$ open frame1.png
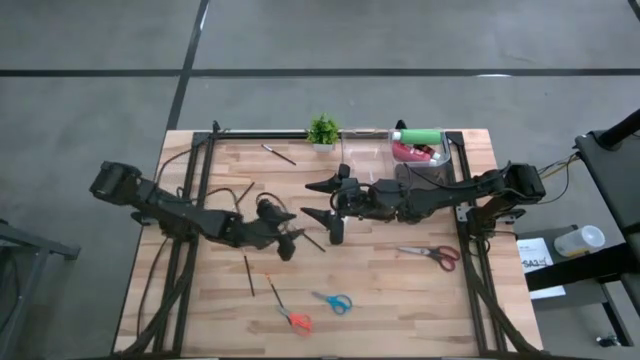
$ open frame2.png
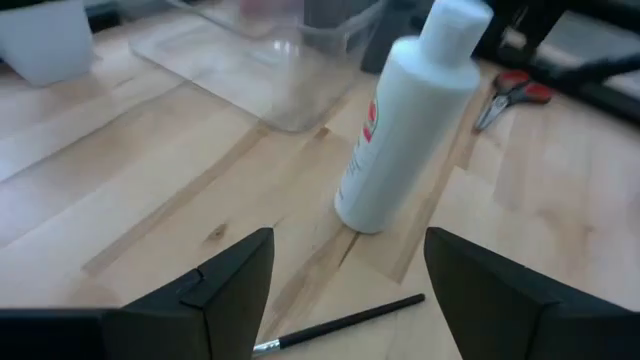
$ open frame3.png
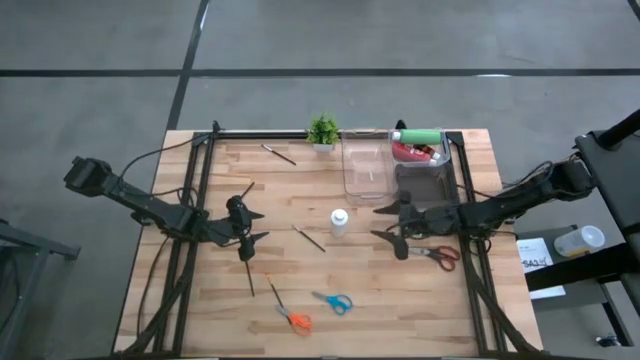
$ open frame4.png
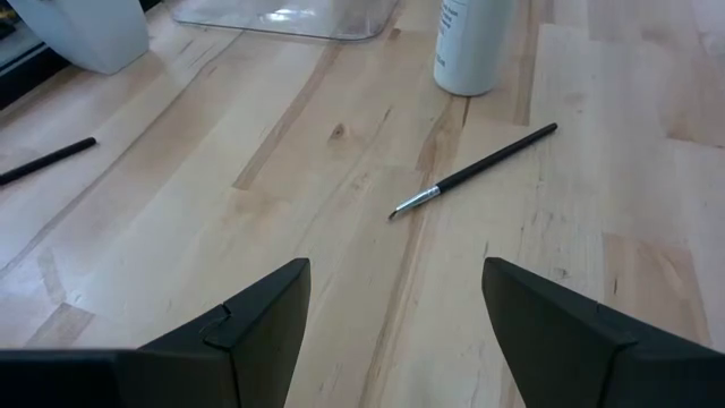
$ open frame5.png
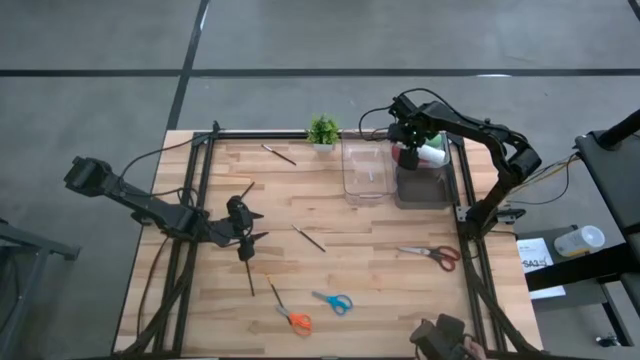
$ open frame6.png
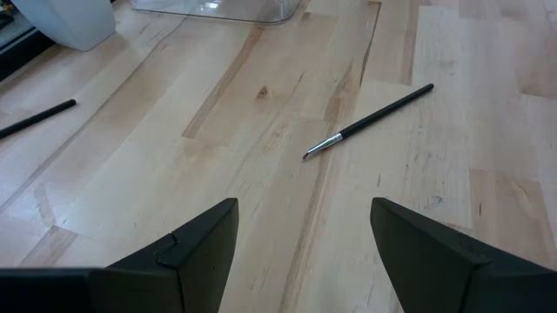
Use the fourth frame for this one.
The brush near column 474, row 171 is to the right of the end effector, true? Yes
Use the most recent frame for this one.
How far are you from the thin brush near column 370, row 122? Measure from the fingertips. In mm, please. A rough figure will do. roughly 134 millimetres
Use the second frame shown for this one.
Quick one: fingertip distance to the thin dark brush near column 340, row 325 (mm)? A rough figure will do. That's about 109 millimetres.
